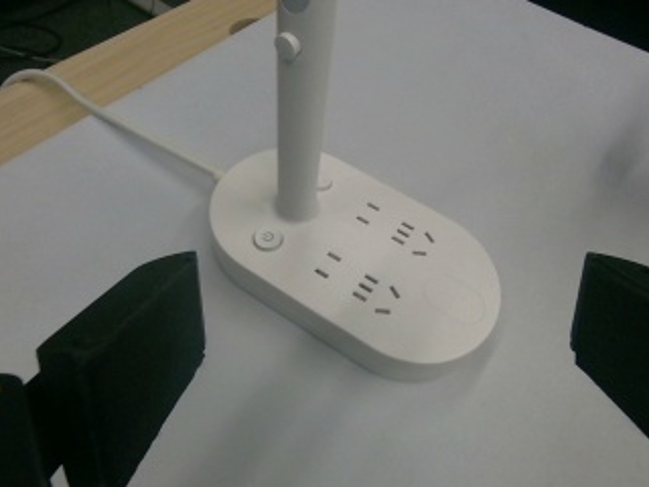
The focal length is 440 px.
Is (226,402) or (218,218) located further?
(218,218)

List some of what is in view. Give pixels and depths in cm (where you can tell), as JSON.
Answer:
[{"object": "small power button", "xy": [266, 240], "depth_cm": 24.5}, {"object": "thin post", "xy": [299, 112], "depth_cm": 19.0}, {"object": "white cord", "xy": [142, 134]}]

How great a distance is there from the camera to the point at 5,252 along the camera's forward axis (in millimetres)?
264

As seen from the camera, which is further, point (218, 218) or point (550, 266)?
point (550, 266)

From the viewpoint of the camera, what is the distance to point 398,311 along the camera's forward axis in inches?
9.02

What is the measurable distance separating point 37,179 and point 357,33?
0.979 feet

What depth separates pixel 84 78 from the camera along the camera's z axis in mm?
382

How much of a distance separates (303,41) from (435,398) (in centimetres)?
18.8

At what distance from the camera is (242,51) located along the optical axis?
0.389 m

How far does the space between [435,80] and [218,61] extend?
0.624 feet

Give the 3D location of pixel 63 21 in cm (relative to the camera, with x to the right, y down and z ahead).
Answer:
(-86.5, -74.0, 150.3)

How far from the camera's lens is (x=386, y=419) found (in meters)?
0.228

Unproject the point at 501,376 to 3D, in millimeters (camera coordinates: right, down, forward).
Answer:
(101, 76, 245)

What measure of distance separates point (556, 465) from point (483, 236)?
14.4 cm

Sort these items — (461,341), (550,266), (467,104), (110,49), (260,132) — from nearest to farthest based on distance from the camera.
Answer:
1. (461,341)
2. (550,266)
3. (260,132)
4. (467,104)
5. (110,49)

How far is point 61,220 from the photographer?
279 mm

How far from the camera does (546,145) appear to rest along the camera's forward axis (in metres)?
0.357

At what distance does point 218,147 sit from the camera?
32.4cm
